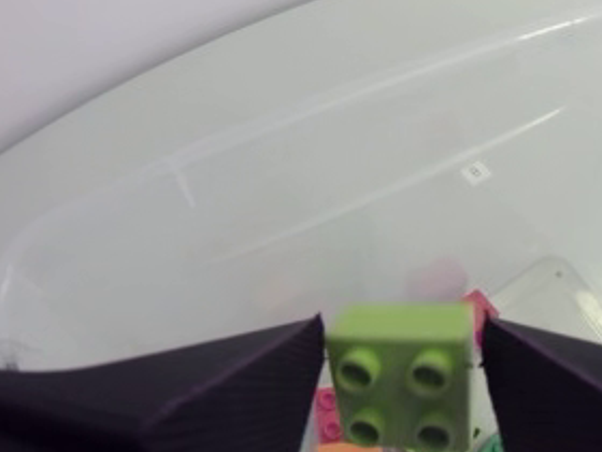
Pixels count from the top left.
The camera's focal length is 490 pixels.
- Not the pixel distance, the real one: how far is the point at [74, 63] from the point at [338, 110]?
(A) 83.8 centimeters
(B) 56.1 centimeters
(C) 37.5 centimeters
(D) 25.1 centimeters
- C
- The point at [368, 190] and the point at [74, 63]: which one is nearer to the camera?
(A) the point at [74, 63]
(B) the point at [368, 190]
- B
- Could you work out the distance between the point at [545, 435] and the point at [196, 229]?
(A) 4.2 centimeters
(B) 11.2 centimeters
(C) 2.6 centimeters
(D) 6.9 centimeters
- B
